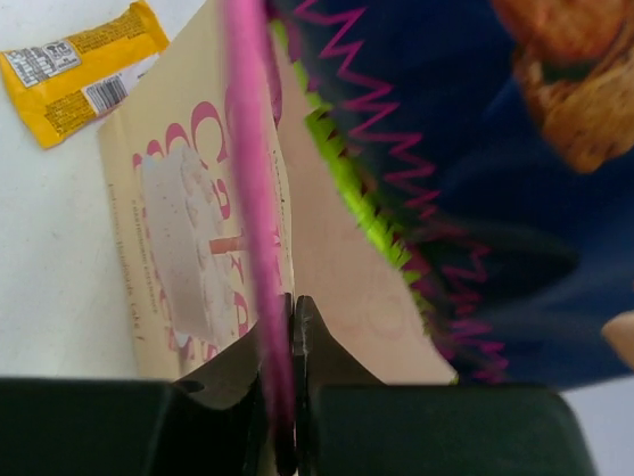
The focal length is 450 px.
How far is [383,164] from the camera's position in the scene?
0.10m

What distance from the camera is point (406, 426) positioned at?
0.03 m

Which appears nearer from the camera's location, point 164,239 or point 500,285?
point 500,285

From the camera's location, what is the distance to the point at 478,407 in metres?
0.03

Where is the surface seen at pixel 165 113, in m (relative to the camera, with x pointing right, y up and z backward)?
(-0.080, 0.065, -0.235)

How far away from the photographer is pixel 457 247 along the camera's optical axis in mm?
104

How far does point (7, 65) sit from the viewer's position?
11.59 inches

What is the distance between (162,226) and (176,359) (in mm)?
85

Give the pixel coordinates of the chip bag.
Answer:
[494,148]

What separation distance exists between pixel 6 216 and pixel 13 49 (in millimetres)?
117

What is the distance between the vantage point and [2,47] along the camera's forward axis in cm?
30.5

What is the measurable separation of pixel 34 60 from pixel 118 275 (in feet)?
0.52

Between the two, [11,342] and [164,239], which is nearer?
[164,239]

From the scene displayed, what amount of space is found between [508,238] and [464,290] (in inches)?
0.79

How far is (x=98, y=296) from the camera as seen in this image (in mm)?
329

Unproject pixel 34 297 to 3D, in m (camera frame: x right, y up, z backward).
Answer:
(-0.194, -0.041, -0.299)

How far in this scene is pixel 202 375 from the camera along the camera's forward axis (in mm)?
80

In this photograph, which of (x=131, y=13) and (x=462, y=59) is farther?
(x=131, y=13)
